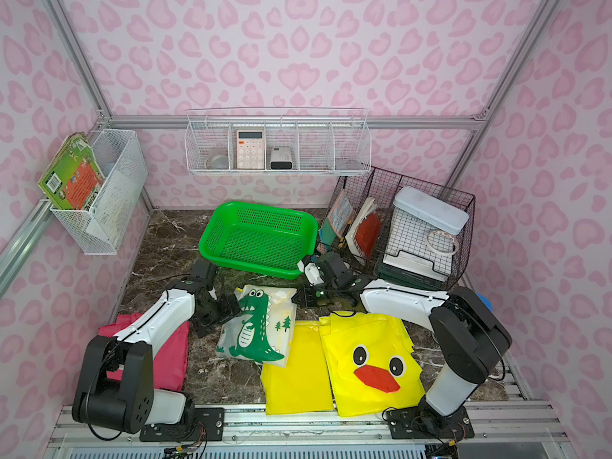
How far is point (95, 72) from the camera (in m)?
0.865
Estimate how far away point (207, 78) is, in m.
0.891
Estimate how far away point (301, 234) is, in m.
1.115
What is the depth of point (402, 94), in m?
0.931
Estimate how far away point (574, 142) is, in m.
0.711
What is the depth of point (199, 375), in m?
0.828
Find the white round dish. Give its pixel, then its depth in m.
(219, 161), 0.945 m
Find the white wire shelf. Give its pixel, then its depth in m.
(235, 140), 0.950 m
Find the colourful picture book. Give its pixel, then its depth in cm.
(341, 214), 110.5 cm
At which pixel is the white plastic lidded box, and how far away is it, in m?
(422, 228), 0.887 m
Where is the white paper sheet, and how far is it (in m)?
(110, 216), 0.837 m
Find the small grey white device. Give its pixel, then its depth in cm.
(280, 158), 92.7 cm
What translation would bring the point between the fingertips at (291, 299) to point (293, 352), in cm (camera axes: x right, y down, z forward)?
0.2, 13.8, -5.0
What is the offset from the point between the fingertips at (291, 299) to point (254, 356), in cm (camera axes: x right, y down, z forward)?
-10.5, 13.9, -6.9
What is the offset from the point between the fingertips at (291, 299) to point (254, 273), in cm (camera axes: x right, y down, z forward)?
-12.1, -5.7, 14.0
